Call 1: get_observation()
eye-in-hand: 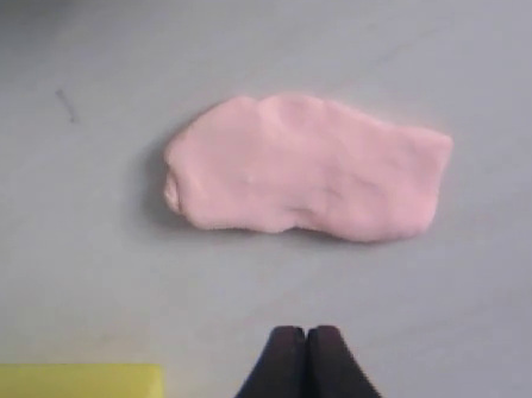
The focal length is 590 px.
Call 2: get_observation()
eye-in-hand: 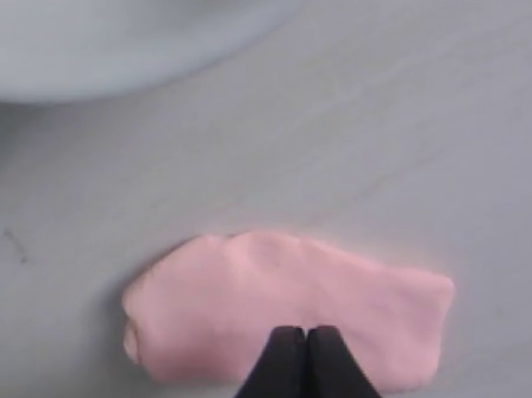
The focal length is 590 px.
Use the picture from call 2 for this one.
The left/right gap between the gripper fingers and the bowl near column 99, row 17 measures 1.5 in left.
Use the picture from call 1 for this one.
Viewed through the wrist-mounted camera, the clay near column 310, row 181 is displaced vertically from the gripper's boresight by 0.8 in up.
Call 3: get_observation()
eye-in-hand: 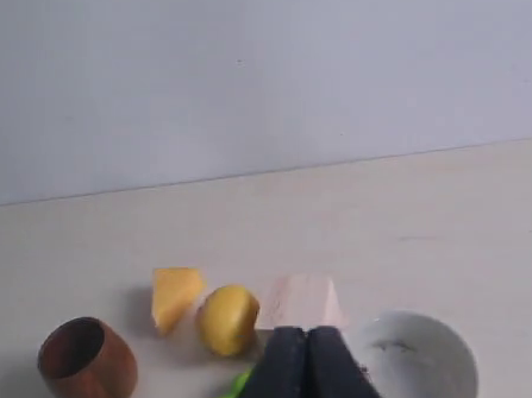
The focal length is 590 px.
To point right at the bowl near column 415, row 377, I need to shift 4.0 in right and 9.4 in down.
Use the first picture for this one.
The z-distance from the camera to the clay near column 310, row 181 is 6.8 in.
